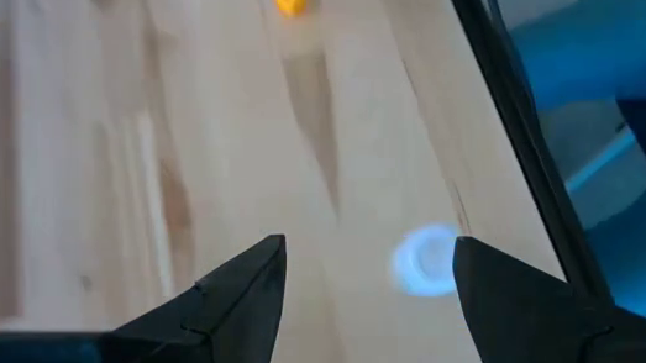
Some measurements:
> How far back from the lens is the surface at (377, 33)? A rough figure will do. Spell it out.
Twenty-nine centimetres.
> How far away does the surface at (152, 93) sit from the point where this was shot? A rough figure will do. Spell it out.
Twenty-eight centimetres.
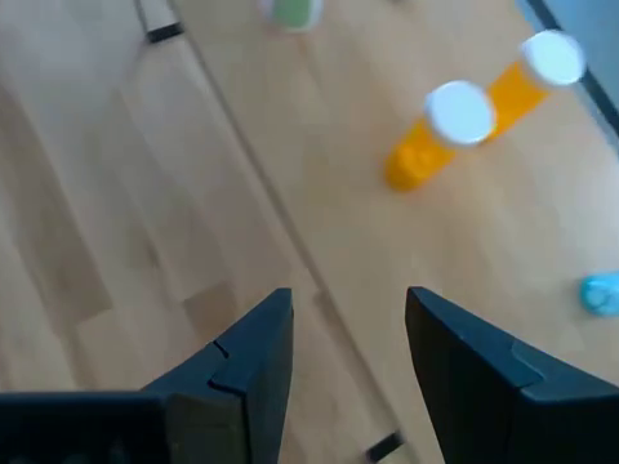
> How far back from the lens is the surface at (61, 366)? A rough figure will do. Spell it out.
Thirty centimetres.
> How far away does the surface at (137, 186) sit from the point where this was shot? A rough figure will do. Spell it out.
Thirty-four centimetres.
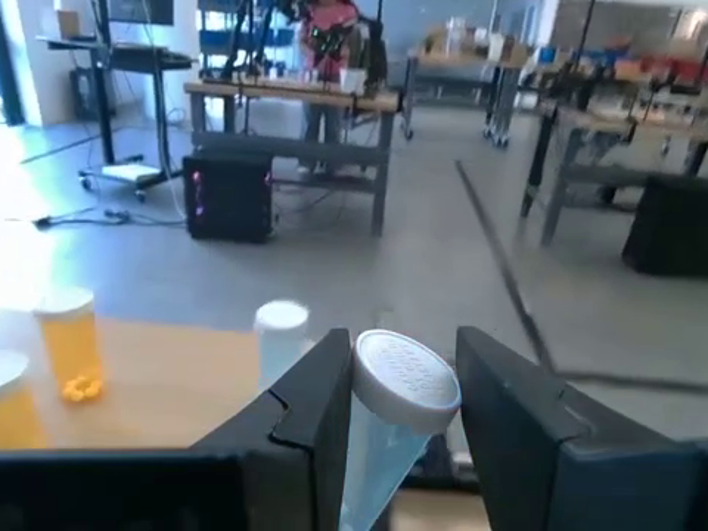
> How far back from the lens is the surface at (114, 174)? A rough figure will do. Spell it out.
Three hundred twenty-five centimetres.
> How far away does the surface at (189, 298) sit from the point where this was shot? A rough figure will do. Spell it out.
Two hundred twenty-four centimetres.
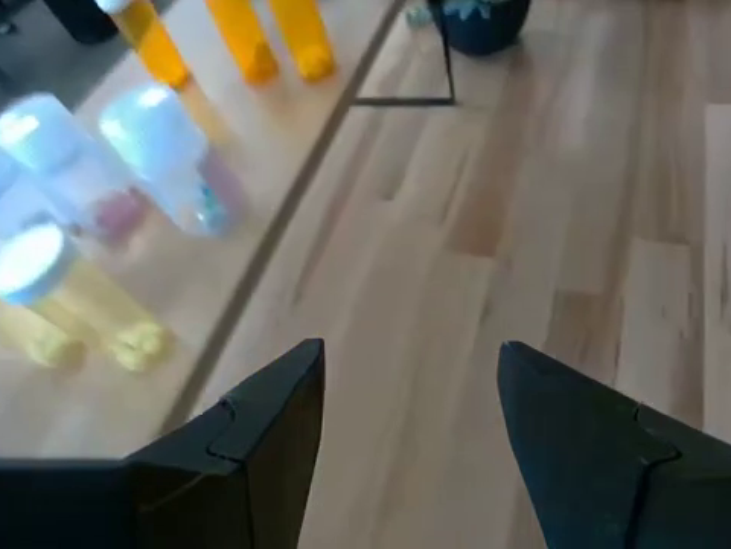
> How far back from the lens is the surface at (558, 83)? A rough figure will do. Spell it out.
Forty-five centimetres.
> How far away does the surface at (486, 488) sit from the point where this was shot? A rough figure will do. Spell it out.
Twenty-seven centimetres.
